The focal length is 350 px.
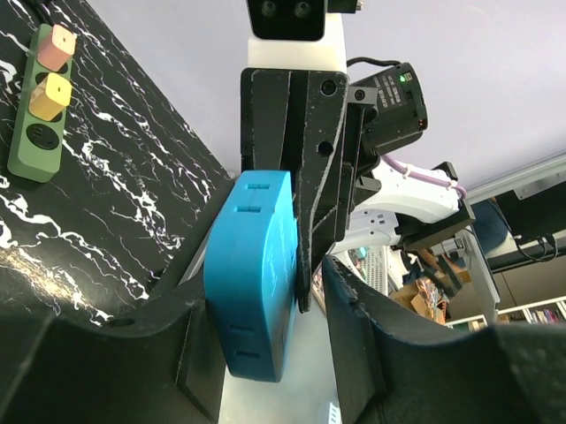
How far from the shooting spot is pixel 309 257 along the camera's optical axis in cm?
16.0

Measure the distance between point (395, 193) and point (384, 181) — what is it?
2.9cm

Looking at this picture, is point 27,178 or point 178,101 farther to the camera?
point 178,101

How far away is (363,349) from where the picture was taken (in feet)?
0.269

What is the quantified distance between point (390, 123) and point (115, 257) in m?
0.408

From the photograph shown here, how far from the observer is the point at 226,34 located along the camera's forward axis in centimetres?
66.8

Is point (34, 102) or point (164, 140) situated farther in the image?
point (164, 140)

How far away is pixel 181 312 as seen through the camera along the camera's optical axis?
0.261 ft

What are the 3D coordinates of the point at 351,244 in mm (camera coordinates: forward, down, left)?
(549, 46, -107)

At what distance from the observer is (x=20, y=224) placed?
0.399 m

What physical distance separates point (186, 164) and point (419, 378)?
68.3 cm

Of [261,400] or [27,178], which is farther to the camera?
[261,400]

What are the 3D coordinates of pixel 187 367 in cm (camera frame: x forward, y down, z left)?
(7.7, 3.4, 2.2)

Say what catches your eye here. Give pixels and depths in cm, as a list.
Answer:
- green power strip (35, 158): 41.3 cm

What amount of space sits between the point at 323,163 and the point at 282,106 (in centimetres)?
3.8

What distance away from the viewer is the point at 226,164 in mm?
833

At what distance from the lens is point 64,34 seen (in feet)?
1.517

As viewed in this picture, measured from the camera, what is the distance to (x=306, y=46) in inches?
7.59
